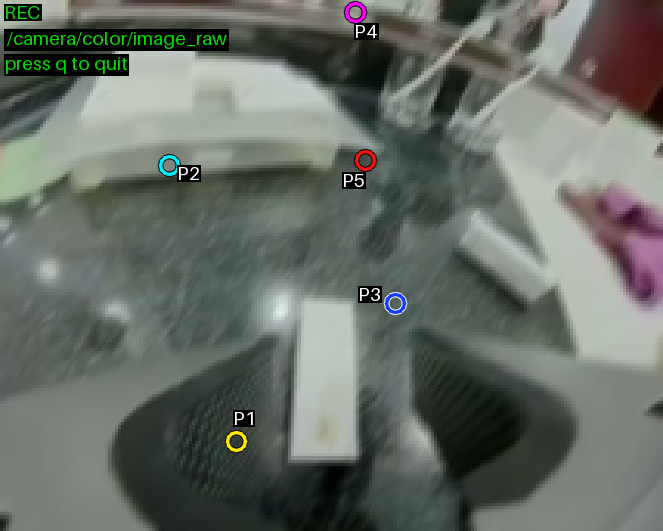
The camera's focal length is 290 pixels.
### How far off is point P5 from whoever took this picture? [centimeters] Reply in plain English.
That's 27.5 cm.

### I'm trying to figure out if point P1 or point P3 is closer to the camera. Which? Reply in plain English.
Point P1, by the look of it.

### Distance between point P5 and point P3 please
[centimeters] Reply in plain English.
About 16.1 cm.

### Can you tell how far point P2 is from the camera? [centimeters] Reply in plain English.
It's about 18.7 cm away.

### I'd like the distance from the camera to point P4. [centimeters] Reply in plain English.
The camera is 29.7 cm from point P4.

